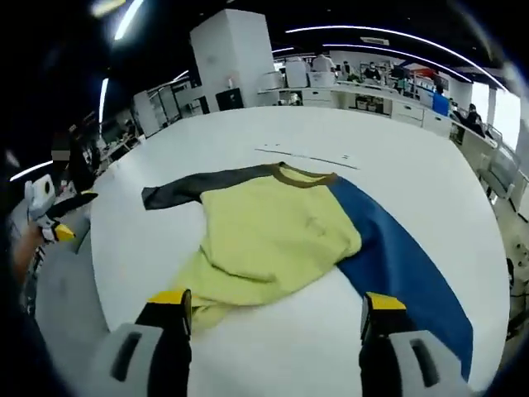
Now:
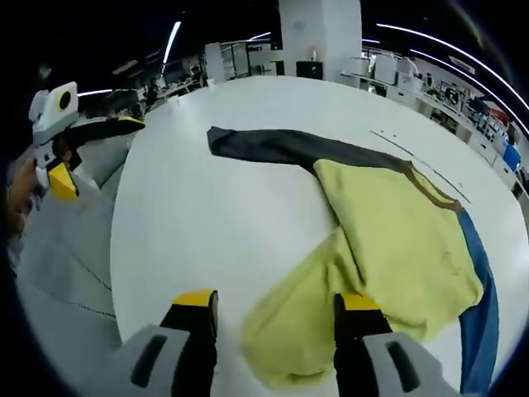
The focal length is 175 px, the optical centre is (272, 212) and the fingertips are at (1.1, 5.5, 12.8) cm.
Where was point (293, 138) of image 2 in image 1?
[194, 181]
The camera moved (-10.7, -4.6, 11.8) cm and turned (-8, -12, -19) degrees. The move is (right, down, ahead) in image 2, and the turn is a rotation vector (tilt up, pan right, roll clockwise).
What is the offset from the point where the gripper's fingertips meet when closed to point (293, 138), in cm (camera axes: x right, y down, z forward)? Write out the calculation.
Match in image 1: (194, 181)
Lens distortion: too large to triangulate
Depth ~ 30.5 cm
Right of the camera ~ 3.8 cm
Down from the camera ~ -13.9 cm
Offset = (right, down, depth) - fingertips = (3.8, -13.9, 30.5) - (1.1, 5.5, 12.8) = (2.7, -19.4, 17.7) cm
Would closing now pinch that exact spot? no
